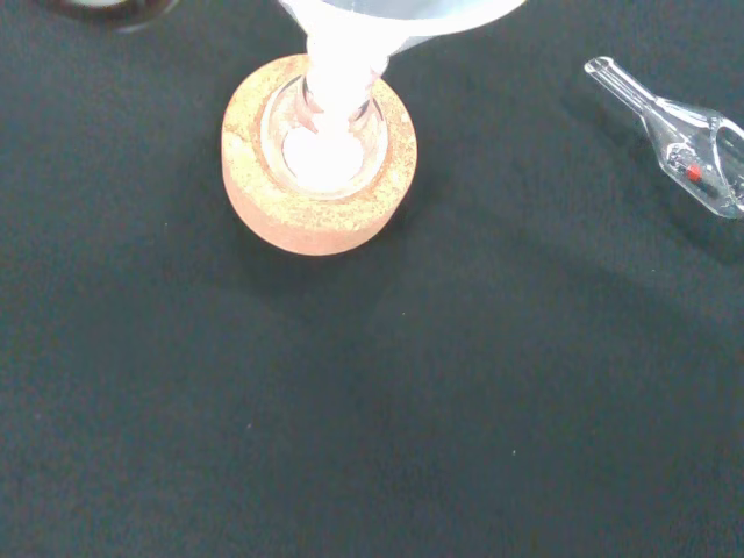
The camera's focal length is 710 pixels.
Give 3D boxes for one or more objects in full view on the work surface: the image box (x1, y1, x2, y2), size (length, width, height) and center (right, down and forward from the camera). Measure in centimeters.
round cork ring: [222, 55, 417, 256]; [7.7, 7.4, 3.1]; [-2.4, -4.8, 29.8] cm

